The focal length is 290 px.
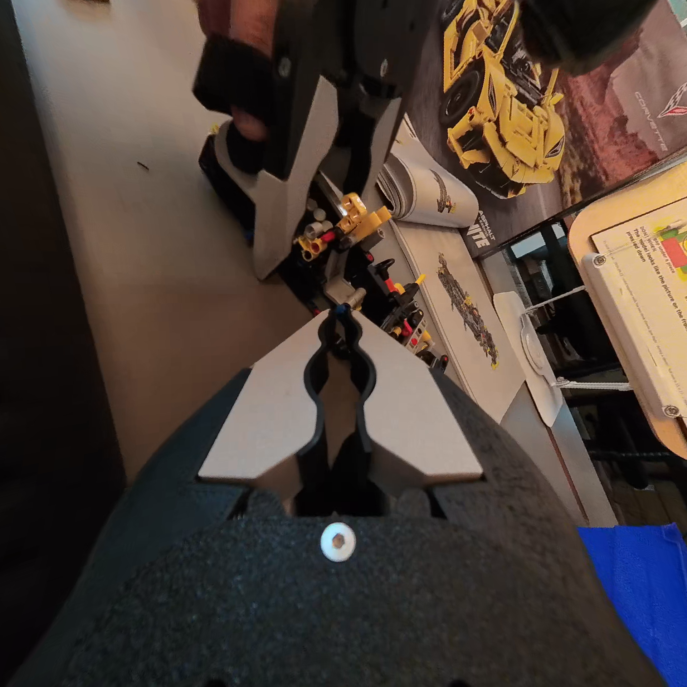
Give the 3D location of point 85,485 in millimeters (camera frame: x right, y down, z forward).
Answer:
(-82, 45, 92)

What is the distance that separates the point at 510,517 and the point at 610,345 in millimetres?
2038

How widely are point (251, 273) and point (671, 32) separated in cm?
48.4

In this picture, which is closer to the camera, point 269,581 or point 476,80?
point 269,581

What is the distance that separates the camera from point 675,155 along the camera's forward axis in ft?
1.033

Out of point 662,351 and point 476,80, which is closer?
point 662,351

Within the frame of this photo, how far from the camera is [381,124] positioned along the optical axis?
169mm

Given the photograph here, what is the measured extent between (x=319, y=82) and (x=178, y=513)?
0.488 ft

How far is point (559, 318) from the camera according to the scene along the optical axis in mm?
1916

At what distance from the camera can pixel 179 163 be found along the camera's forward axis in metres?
0.169

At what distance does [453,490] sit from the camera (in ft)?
0.202

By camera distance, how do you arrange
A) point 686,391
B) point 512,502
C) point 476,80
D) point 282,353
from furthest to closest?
point 476,80
point 686,391
point 282,353
point 512,502

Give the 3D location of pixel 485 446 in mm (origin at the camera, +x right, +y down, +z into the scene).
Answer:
(35, 25, 70)

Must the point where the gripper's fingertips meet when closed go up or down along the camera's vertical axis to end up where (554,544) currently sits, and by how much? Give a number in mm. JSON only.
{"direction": "down", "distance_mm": 52}

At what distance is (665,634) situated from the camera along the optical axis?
0.216 m

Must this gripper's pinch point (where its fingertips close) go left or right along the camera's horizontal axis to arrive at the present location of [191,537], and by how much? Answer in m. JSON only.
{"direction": "left", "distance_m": 0.026}

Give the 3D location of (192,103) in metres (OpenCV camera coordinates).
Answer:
(-0.099, -0.158, 0.189)

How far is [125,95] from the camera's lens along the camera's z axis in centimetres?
16.0

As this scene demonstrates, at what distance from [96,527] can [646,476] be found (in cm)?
279.4

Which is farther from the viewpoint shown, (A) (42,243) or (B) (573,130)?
(B) (573,130)

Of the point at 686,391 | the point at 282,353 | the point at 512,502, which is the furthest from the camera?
the point at 686,391

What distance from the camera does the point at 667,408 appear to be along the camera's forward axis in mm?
328

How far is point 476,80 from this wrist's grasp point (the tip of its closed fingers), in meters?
0.465

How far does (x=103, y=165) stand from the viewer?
0.141 metres

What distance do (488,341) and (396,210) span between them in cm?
21.6

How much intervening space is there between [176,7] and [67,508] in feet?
1.044

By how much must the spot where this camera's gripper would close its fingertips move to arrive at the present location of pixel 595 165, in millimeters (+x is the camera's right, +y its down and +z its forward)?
(303, -198, 193)
